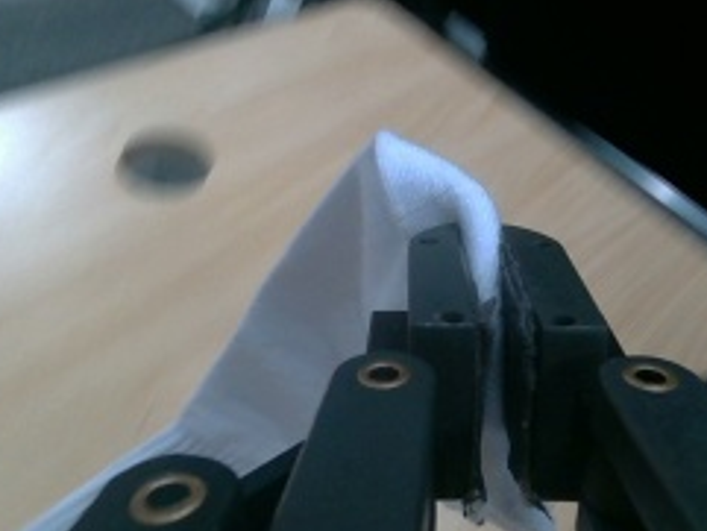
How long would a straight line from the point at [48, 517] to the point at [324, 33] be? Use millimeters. It comes to 389mm.
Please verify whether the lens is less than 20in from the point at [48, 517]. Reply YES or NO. YES
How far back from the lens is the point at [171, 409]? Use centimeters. 29.5cm from the camera.
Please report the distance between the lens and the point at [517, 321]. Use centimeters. Depth: 8.9cm.
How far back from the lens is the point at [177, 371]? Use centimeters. 30.7cm, roughly.
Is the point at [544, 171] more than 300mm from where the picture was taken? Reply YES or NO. YES
